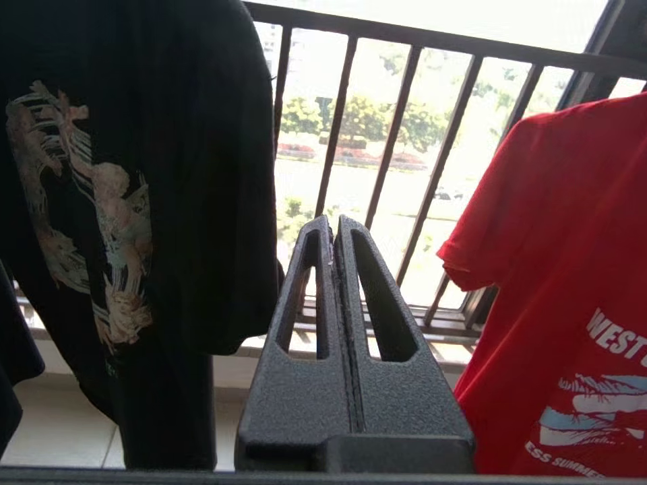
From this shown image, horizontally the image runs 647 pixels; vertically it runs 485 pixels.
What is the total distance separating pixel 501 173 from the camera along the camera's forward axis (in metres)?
0.476

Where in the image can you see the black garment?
[97, 169]

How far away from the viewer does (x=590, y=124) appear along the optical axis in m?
0.434

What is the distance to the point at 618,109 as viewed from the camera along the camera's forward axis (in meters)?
0.426

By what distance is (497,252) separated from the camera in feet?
1.635

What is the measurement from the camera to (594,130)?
1.418 ft
